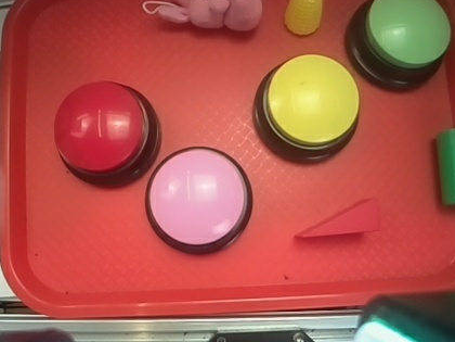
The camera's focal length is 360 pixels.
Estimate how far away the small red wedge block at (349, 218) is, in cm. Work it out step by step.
Actual size ≈ 5.7 cm
Edge pixels: (307, 228), (379, 212)
Apparent size = sqrt((379 - 307)^2 + (228 - 212)^2) = 74 px
Distance from the camera = focal length * actual size / apparent size = 360 * 5.7 / 74 = 27.7 cm
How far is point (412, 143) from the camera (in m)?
0.31
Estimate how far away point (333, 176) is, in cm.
30.5
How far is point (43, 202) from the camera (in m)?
0.30
